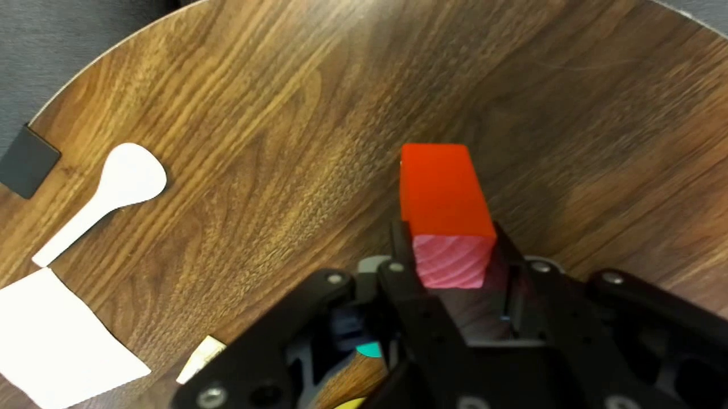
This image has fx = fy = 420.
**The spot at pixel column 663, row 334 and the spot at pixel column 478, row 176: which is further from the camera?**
spot at pixel column 478, row 176

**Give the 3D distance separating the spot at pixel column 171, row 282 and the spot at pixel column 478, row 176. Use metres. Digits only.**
0.242

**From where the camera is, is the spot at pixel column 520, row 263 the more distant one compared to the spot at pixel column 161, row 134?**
No

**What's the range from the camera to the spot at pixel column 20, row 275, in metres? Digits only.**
0.325

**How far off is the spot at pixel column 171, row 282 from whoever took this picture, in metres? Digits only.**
0.322

